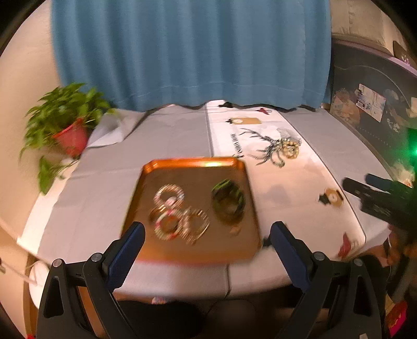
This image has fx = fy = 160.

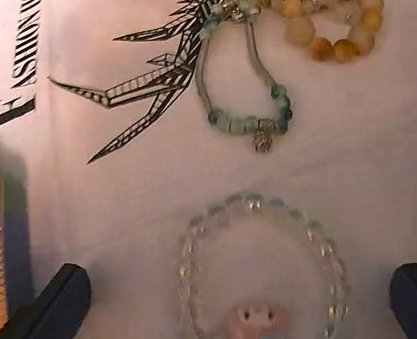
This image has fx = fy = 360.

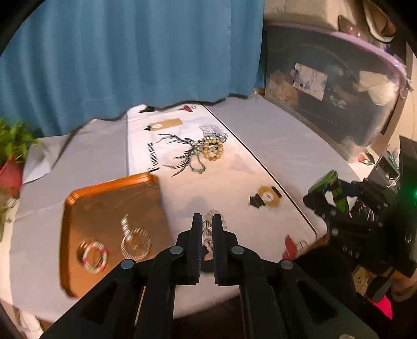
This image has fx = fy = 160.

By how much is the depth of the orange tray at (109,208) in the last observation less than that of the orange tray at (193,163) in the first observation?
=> 10.7 cm
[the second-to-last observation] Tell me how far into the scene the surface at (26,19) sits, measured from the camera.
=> 17.7 cm
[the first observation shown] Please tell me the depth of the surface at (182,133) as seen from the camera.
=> 52.2 cm
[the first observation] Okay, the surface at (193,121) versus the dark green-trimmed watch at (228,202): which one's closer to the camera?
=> the dark green-trimmed watch at (228,202)
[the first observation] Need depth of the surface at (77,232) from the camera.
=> 27.0 cm
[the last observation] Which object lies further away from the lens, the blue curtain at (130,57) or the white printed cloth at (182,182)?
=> the blue curtain
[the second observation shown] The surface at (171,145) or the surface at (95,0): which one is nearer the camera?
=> the surface at (171,145)
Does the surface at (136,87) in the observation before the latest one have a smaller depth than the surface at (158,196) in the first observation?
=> yep
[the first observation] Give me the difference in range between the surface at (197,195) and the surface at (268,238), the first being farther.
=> 8.2 cm
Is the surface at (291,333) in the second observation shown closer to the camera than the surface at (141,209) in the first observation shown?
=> yep
